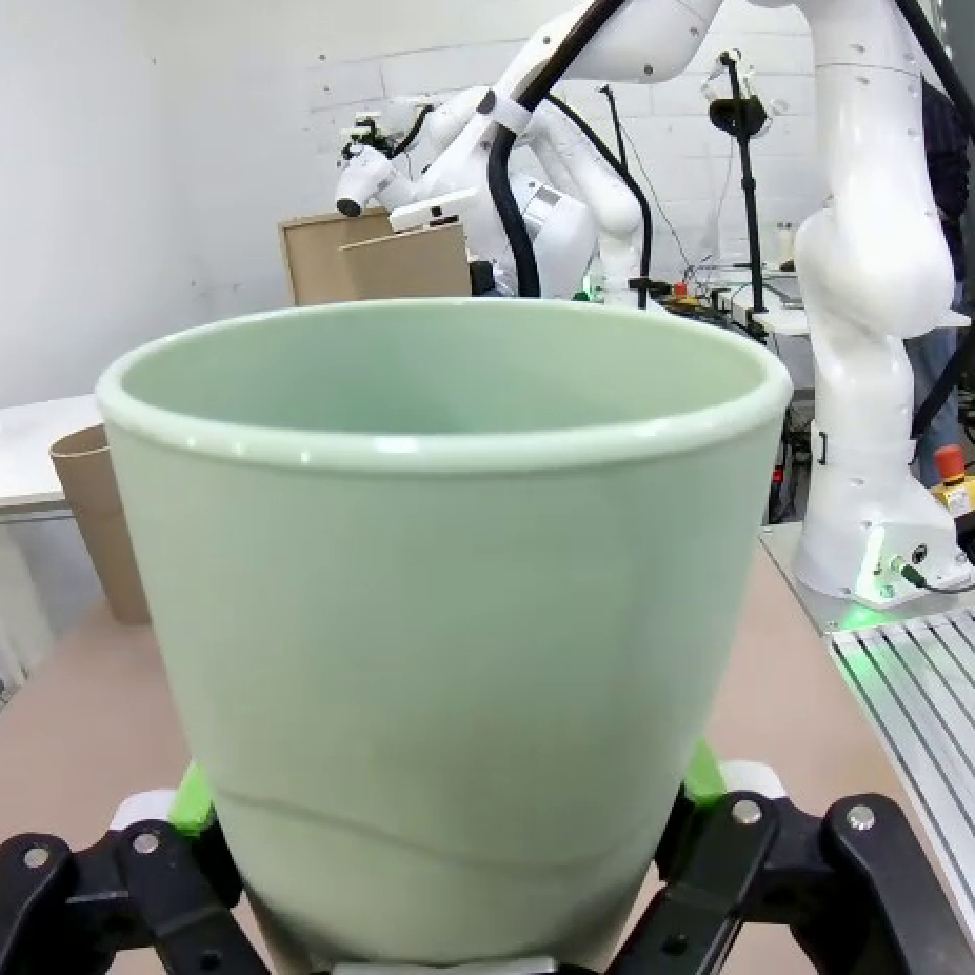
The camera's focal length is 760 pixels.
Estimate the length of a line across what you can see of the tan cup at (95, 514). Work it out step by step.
Real span ≈ 16.9 cm
Opposite edges: (75, 435), (122, 621)
Span in pixels = sqrt((122 - 75)^2 + (621 - 435)^2) = 192 px
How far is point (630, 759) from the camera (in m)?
0.077
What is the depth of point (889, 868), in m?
0.074
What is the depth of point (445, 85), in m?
3.049
